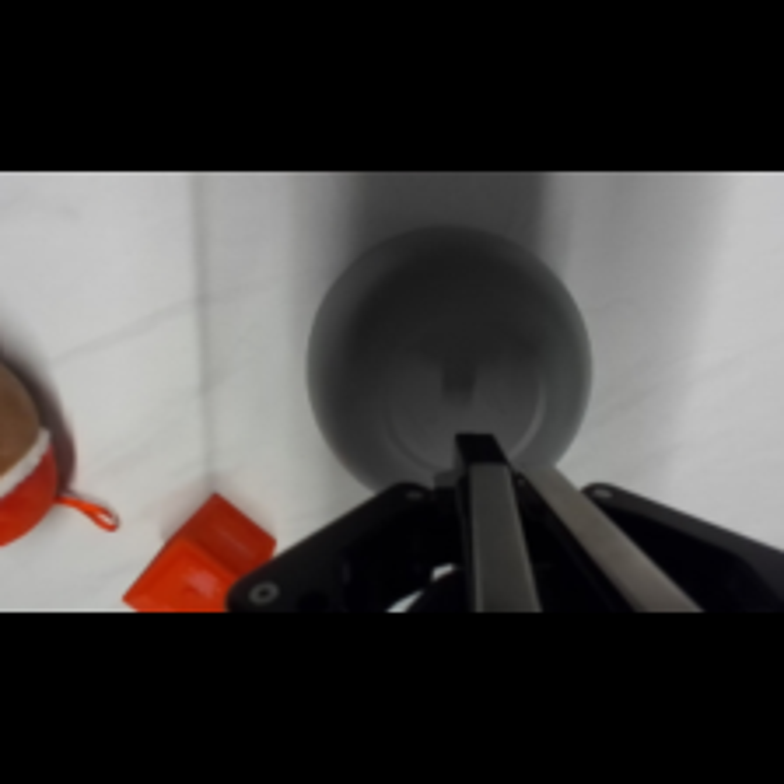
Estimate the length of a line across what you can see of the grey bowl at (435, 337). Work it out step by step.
Actual size ≈ 15.3 cm
Opposite edges: (311, 377), (587, 330)
Size in the image = √((587 - 311)² + (377 - 330)²) = 280 px
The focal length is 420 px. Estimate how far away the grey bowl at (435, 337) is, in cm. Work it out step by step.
Distance from the camera = focal length × actual size / size in the image = 420 × 15.3 / 280 = 22.9 cm
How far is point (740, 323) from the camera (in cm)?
27.8
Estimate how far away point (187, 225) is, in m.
0.25
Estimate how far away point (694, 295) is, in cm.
27.2
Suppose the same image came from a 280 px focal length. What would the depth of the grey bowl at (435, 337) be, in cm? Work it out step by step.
Distance from the camera = focal length × actual size / size in the image = 280 × 15.3 / 280 = 15.3 cm
